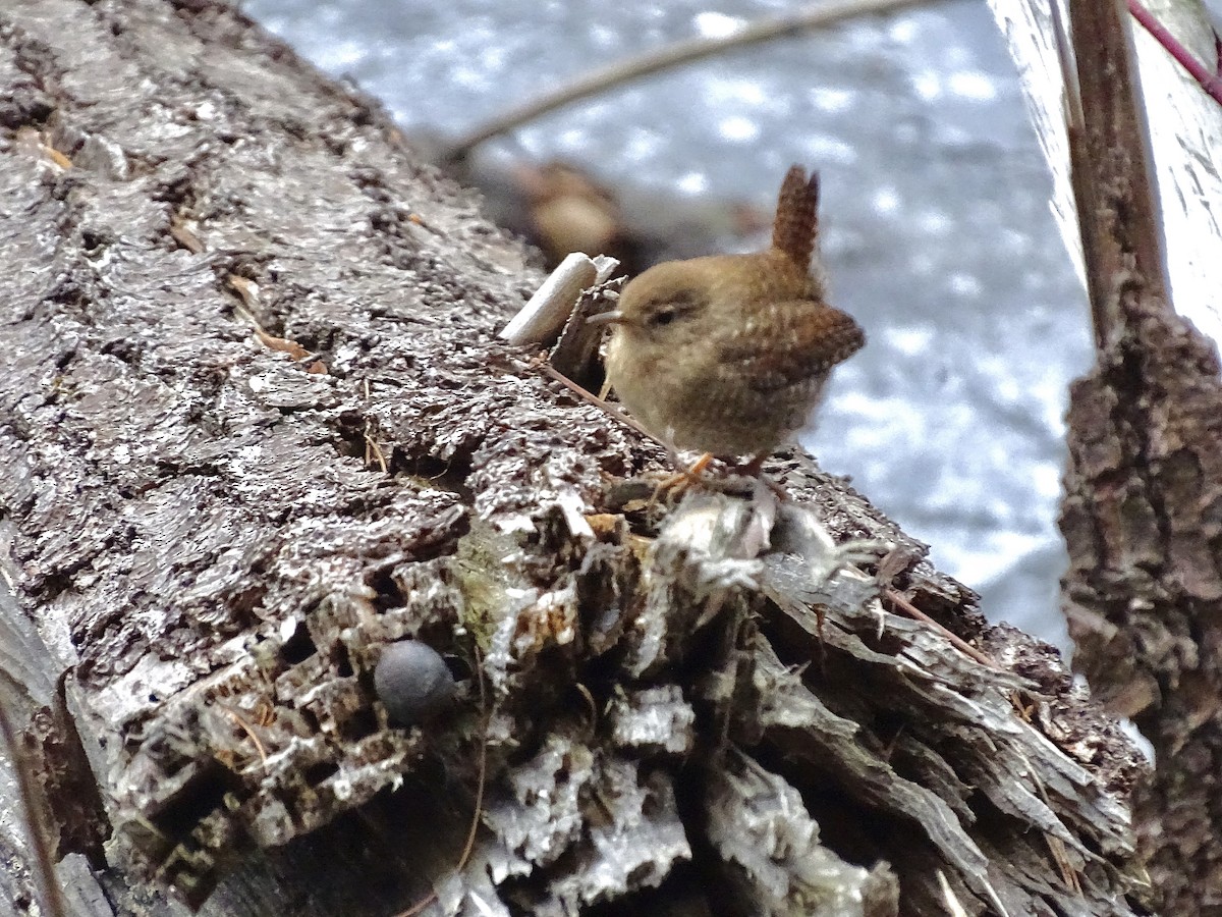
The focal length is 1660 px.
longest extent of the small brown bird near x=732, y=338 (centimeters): 9.4
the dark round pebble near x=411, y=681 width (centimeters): 2.0
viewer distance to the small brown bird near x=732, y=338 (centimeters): 50.8
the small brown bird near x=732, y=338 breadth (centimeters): 6.6
